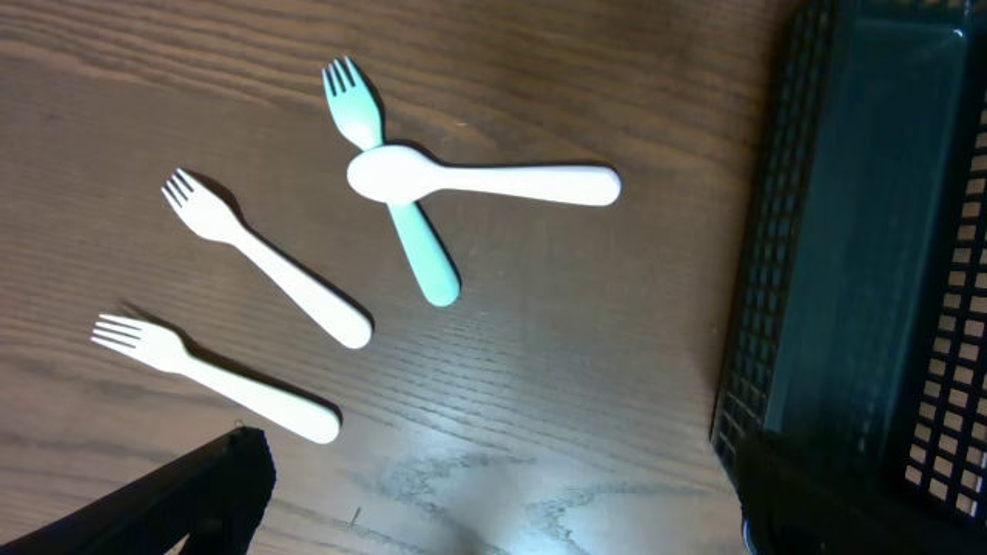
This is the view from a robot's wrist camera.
A hand sweeping in sideways from the left side of the frame would come level with which one first, the teal fork seen at (x=355, y=110) or the white fork seen at (x=201, y=207)? the white fork
Annotating this image, I draw a line starting at the gripper and ending at the white fork seen at (x=201, y=207). Does it head right or left? left
